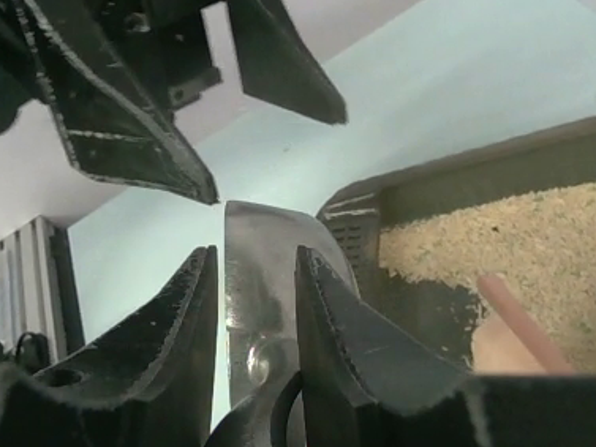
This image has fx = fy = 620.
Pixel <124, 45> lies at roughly 28.8 cm from the camera.
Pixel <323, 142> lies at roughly 75.6 cm from the camera.
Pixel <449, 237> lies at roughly 61.2 cm from the camera.
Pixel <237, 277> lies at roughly 16.7 cm from the camera.
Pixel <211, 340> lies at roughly 12.9 cm from the camera.
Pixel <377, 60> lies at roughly 79.5 cm from the camera.
